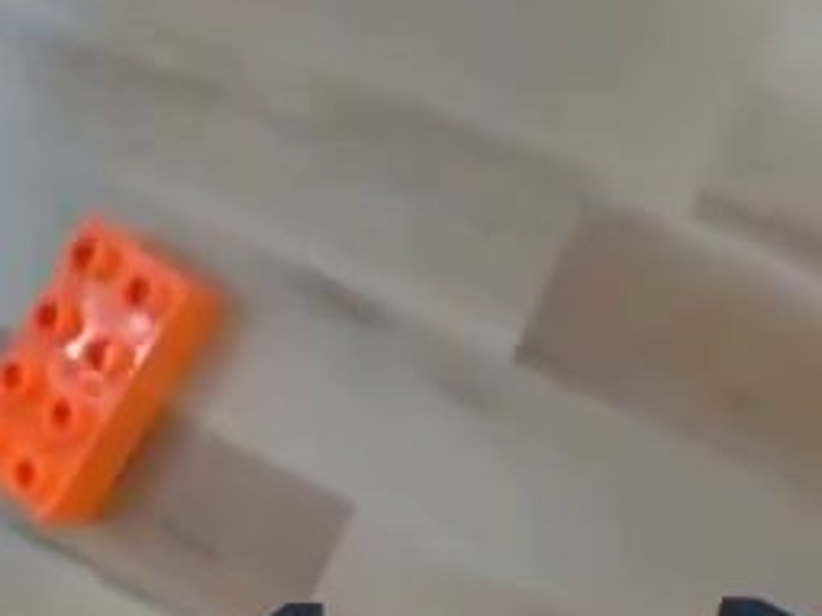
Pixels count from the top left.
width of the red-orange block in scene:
38 mm
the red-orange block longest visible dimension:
64 mm
